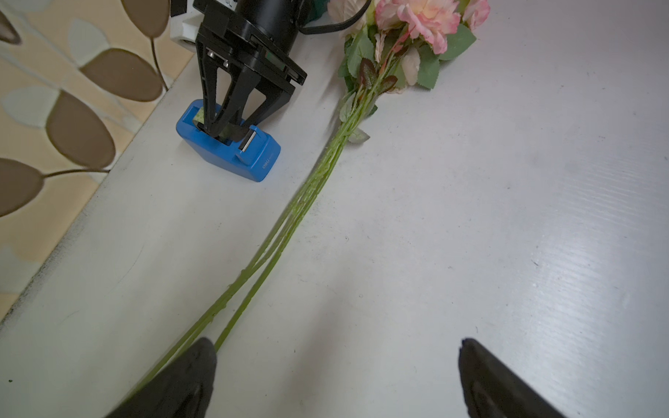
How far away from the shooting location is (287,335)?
23.1 centimetres

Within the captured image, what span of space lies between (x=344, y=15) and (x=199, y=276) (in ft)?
1.024

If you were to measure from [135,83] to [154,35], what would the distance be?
0.254 feet

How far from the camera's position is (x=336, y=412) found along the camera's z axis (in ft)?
0.657

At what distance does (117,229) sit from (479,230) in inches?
17.24

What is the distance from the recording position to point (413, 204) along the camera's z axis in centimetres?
24.4

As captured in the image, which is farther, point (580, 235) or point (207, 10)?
point (207, 10)

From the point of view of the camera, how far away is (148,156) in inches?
14.51

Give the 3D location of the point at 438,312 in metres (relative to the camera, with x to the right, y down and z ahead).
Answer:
(0.089, 0.082, 0.207)

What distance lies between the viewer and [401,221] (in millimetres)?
242

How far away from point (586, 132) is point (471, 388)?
0.269 m

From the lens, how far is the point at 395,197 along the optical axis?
0.252 m

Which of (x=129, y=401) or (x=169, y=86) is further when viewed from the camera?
(x=169, y=86)

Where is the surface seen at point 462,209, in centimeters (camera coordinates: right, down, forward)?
(12.2, 0.0, 23.1)

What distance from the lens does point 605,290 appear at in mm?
184

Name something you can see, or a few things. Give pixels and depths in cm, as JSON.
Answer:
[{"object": "stems", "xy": [276, 238], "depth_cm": 26.8}, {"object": "blue dispenser", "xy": [231, 153], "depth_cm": 28.3}]

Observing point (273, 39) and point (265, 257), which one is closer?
point (273, 39)

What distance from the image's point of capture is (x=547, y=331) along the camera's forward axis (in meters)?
0.185
